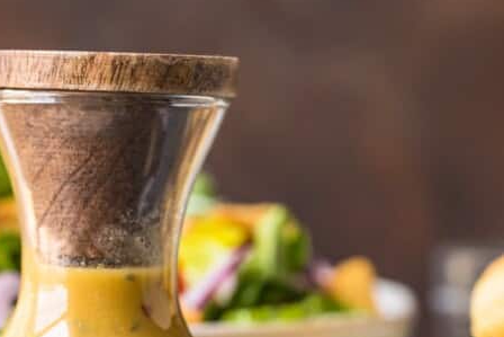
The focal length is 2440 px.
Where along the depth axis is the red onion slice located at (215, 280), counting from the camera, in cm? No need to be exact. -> Approximately 72 cm.
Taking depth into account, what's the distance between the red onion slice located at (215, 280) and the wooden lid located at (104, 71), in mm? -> Approximately 190 mm.
